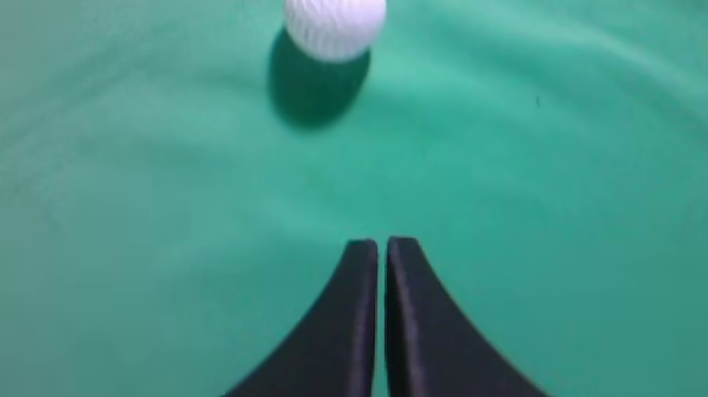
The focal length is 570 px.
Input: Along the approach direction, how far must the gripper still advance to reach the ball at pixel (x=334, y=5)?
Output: Approximately 11.0 cm.
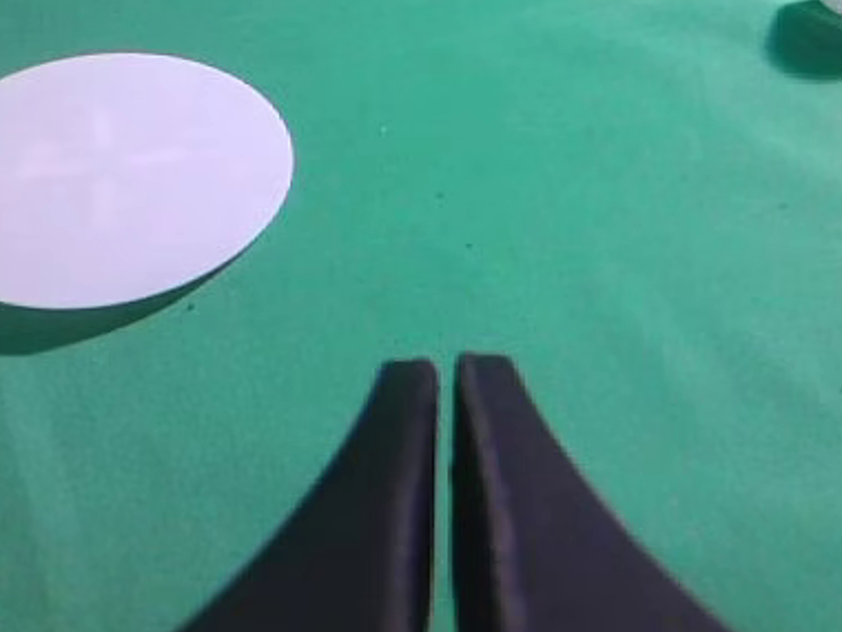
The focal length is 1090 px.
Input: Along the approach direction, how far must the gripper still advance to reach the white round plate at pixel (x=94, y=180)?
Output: Approximately 21.2 cm.
